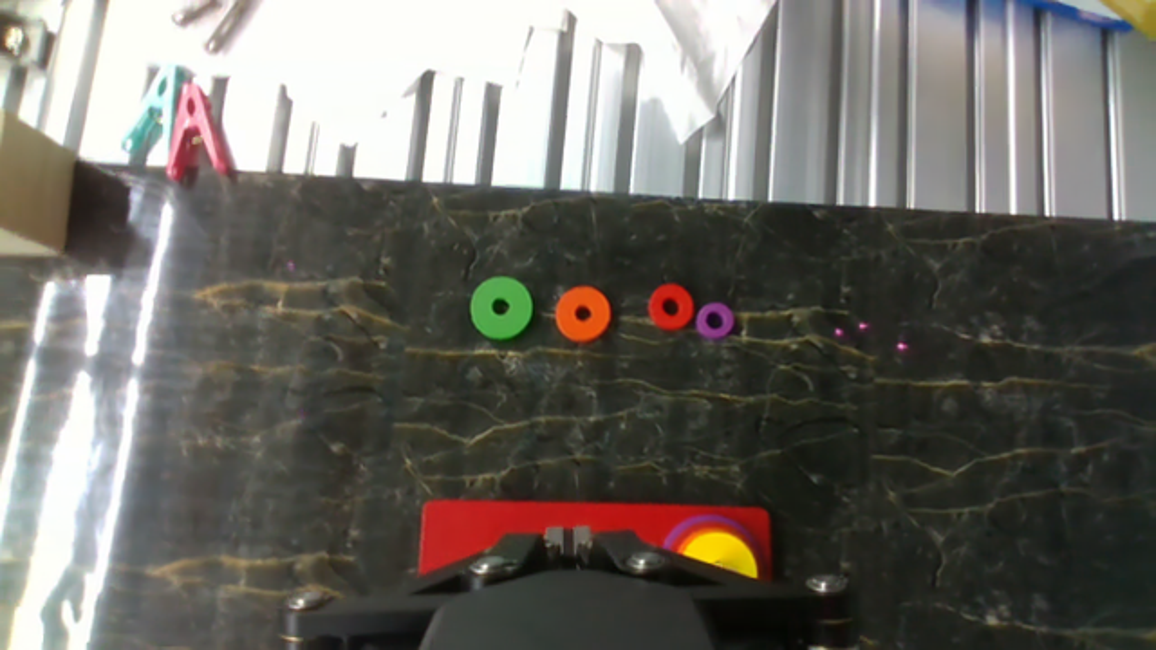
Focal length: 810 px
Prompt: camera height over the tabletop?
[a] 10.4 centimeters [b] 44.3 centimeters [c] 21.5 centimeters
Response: b

